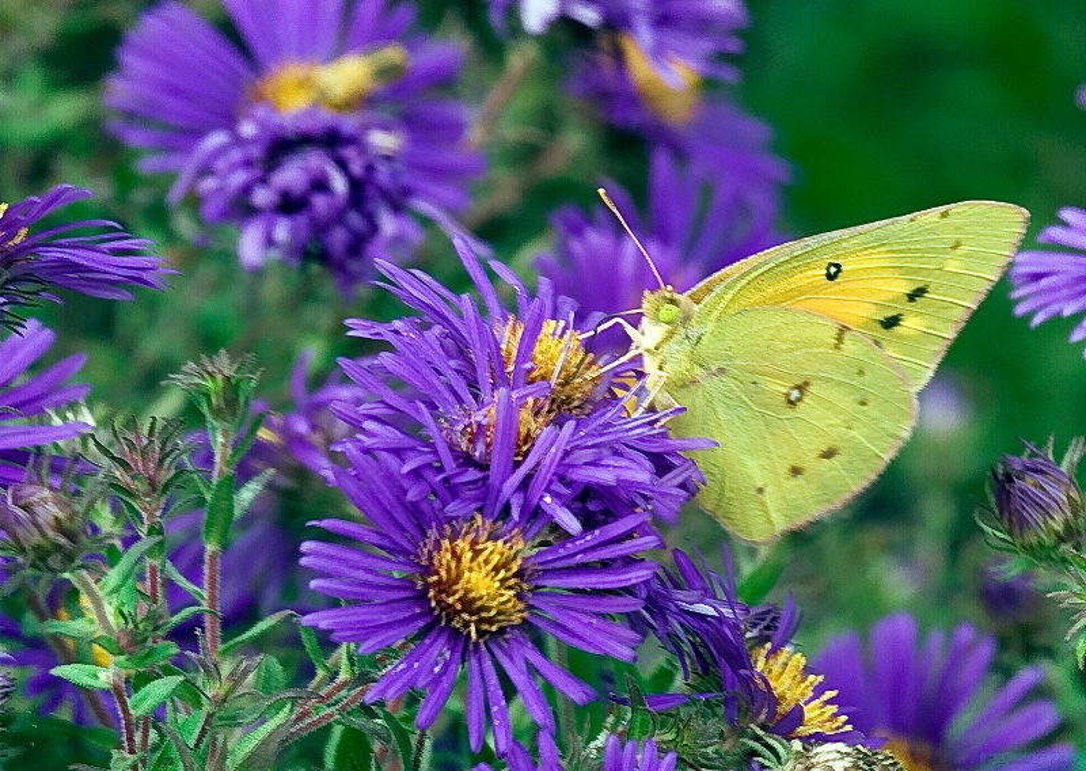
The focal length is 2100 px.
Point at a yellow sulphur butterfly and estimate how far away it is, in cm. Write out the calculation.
Position in the image: (817, 356)
Endpoints: (695, 456), (1007, 204)
Size in the image = √((1007 − 695)² + (456 − 204)²) = 401 px
Actual size ≈ 3.5 cm
Distance = focal length × actual size ÷ size in the image = 2100 × 3.5 ÷ 401 = 18.3 cm
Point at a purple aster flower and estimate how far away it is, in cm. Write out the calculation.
Position in the image: (512, 409)
Endpoints: (349, 325), (688, 496)
Size in the image = √((688 − 349)² + (496 − 325)²) = 380 px
Actual size ≈ 2.8 cm
Distance = focal length × actual size ÷ size in the image = 2100 × 2.8 ÷ 380 = 15.5 cm
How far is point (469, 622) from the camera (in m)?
0.147
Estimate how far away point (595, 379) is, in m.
0.167
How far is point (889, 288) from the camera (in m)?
0.180
